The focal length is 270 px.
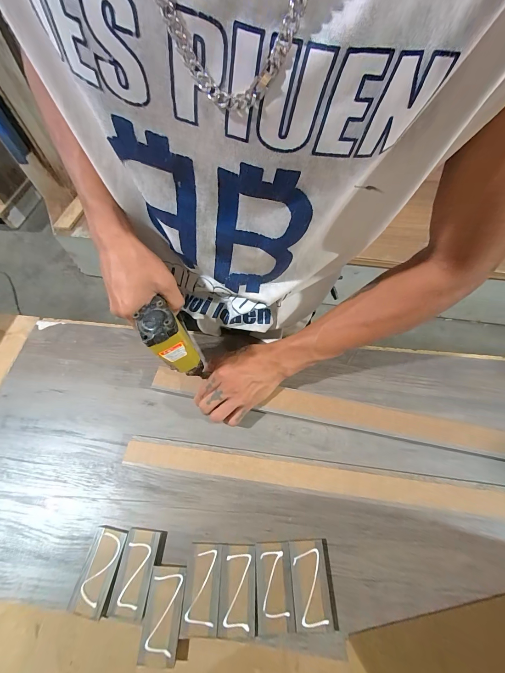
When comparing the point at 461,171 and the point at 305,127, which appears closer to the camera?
the point at 305,127

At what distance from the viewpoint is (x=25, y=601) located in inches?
12.44

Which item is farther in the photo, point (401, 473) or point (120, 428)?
point (120, 428)

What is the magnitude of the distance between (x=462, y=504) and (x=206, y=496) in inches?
12.80

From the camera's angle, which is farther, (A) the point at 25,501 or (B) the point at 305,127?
(A) the point at 25,501

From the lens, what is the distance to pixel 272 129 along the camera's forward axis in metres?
0.168

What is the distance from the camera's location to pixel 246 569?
1.032 feet

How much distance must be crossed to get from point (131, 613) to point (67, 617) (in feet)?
0.254

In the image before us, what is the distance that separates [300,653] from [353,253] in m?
0.432

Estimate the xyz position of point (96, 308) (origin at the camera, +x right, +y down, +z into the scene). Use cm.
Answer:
(-95.4, -17.2, 165.4)

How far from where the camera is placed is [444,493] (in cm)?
34.7

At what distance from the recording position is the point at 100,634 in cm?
29.9

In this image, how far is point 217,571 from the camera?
31.5 cm

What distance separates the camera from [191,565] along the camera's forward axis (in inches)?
12.58

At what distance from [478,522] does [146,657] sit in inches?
15.90

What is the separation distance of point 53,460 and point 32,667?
210mm

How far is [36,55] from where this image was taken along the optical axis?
0.207m

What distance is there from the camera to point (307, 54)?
0.138 metres

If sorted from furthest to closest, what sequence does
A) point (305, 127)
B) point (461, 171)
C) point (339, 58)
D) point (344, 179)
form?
1. point (461, 171)
2. point (344, 179)
3. point (305, 127)
4. point (339, 58)

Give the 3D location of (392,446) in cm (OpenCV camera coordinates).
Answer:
(19.8, 15.6, 38.3)

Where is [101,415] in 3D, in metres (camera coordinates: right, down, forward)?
(-0.231, 0.121, 0.414)

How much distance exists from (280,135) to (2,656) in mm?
576

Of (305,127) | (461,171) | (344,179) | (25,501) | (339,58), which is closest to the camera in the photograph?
(339,58)
